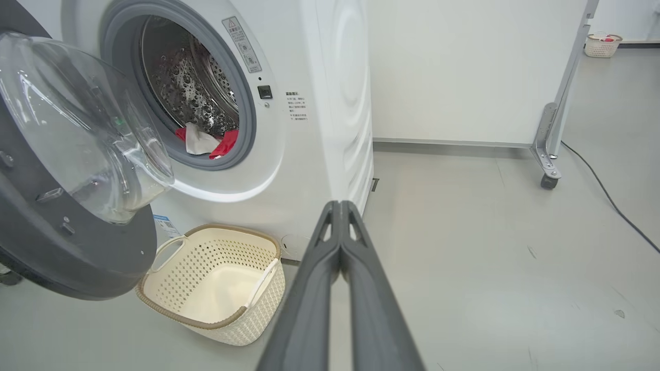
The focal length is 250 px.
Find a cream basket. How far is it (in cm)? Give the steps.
Location: (248, 319)
Edges: (190, 329), (244, 228)
Size in pixels = sqrt((244 - 190)**2 + (329 - 228)**2) = 115 px
Actual size ~ 25.0 cm
Distance = focal length * actual size / size in pixels = 250 * 25.0 / 115 = 54.3 cm
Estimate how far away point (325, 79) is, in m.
0.414
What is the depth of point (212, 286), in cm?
69.3
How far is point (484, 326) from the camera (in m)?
0.520
